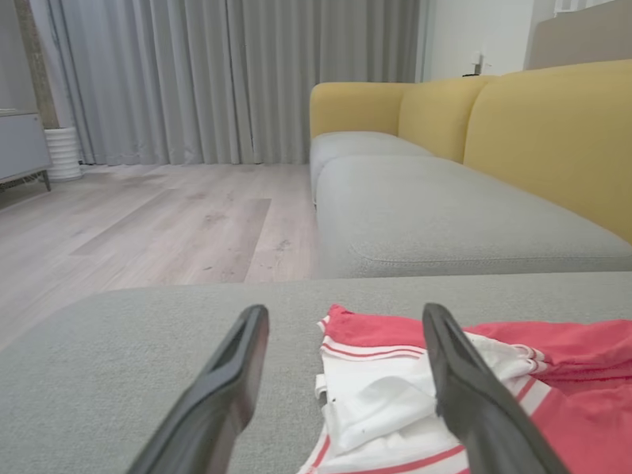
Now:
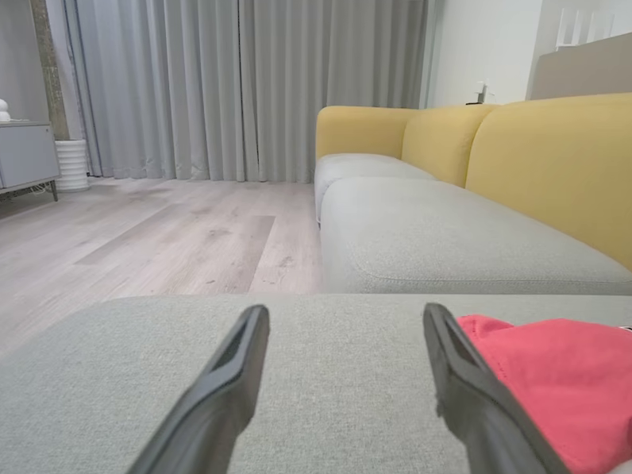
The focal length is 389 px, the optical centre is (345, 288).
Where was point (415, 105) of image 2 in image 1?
[411, 78]
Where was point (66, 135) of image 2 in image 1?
[55, 123]
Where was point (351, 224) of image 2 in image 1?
[346, 205]
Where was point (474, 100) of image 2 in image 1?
[471, 71]
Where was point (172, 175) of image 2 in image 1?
[166, 160]
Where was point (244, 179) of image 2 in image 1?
[238, 162]
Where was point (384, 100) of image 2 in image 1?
[379, 74]
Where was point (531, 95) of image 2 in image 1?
[529, 65]
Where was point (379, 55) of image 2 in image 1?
[373, 28]
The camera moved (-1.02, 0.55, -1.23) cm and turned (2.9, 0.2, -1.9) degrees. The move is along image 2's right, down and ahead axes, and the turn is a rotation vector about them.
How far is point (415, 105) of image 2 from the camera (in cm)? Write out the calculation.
Match in image 1: (411, 78)
Lens distortion: small
Without the rotation = (411, 78) rotated by (-2.9, -0.2, 1.9) degrees = (414, 105)
Shift in x = 414 − 415 = -1 px, too small to triangulate
Depth by eye ≈ 353.5 cm
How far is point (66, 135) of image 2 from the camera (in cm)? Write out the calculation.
Match in image 1: (55, 123)
Lens distortion: too large to triangulate
Depth by eye ≈ 275.6 cm
